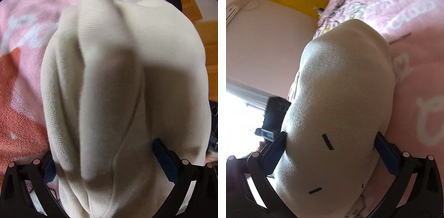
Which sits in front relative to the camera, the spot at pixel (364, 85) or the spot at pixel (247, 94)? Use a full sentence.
Checking the spot at pixel (364, 85) against the spot at pixel (247, 94), the one with less depth is the spot at pixel (364, 85).
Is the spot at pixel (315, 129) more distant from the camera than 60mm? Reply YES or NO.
YES
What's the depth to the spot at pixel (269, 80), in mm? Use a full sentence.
The spot at pixel (269, 80) lies at roughly 1247mm from the camera.
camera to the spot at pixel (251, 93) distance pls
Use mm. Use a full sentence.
From the lens, the spot at pixel (251, 93) is about 1445mm away.
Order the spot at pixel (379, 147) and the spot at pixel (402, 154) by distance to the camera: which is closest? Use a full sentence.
Of the spot at pixel (379, 147) and the spot at pixel (402, 154), nearest the camera position is the spot at pixel (402, 154).
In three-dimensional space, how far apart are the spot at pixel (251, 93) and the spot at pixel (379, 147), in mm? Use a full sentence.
The segment joining the spot at pixel (251, 93) and the spot at pixel (379, 147) has a length of 2116mm.
